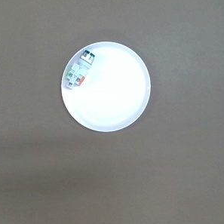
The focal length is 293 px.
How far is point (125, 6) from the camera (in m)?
0.595
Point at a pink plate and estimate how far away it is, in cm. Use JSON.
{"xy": [118, 99], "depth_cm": 61.7}
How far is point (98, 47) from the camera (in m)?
0.600
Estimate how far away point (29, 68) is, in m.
0.620
